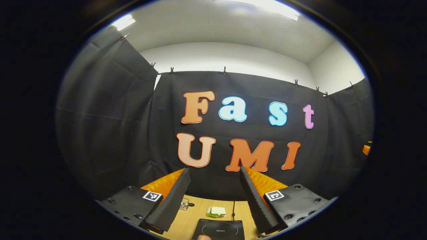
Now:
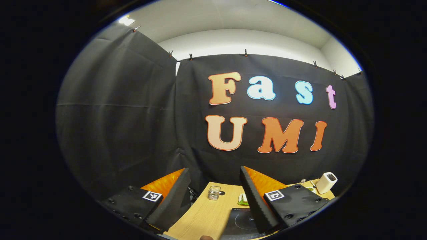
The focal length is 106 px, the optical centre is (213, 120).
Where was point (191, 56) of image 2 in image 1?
[172, 70]
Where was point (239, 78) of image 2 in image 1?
[212, 97]
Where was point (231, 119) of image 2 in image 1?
[200, 138]
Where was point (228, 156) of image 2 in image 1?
[196, 172]
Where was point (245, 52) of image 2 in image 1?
[223, 69]
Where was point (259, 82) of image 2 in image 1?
[232, 103]
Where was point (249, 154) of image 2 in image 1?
[217, 171]
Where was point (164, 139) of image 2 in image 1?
[137, 151]
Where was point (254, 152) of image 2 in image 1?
[222, 170]
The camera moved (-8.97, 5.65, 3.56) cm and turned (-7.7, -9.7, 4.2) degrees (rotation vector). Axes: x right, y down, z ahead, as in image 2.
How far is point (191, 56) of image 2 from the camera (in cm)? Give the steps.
In image 1: (172, 70)
Lens distortion: too large to triangulate
Estimated depth ≈ 90.5 cm
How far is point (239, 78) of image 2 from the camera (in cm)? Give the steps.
In image 1: (212, 97)
Lens distortion: too large to triangulate
Estimated depth ≈ 77.0 cm
